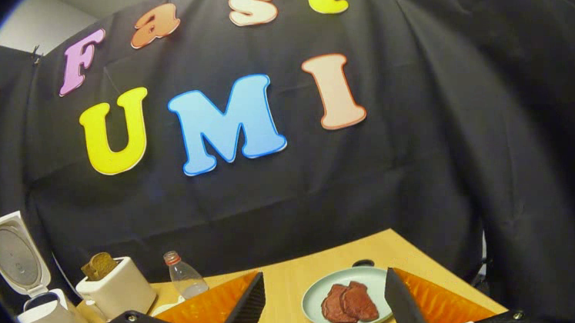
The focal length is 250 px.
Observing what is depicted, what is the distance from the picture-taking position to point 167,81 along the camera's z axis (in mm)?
809

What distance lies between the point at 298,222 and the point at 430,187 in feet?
1.612

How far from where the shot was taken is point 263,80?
82.6cm

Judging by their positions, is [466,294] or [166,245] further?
[166,245]

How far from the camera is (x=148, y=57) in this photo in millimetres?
796

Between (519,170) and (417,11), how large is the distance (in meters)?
0.773

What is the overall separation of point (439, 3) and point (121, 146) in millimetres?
1332

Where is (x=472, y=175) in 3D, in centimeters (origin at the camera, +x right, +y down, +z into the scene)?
(58.1, 4.8, 62.6)

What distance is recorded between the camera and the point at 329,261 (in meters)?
0.609

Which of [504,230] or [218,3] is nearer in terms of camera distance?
[504,230]

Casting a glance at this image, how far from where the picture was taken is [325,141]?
82.3 cm

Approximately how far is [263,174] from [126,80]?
2.360 ft

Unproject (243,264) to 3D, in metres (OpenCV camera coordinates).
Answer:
(-0.168, 0.413, 0.812)

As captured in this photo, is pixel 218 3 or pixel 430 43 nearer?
pixel 430 43

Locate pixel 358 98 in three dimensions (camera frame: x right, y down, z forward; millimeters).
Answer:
(246, -255, 831)

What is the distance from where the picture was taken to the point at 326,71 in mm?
831

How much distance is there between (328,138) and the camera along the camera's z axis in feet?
2.701

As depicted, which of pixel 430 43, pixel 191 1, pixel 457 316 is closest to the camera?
pixel 457 316

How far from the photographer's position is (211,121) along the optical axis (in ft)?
2.674

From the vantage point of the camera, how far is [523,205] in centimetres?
46.5

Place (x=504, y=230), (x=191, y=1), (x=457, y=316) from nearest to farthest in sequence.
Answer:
(x=457, y=316) < (x=504, y=230) < (x=191, y=1)

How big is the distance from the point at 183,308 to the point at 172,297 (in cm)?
68.6

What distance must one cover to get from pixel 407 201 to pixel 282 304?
0.599 metres
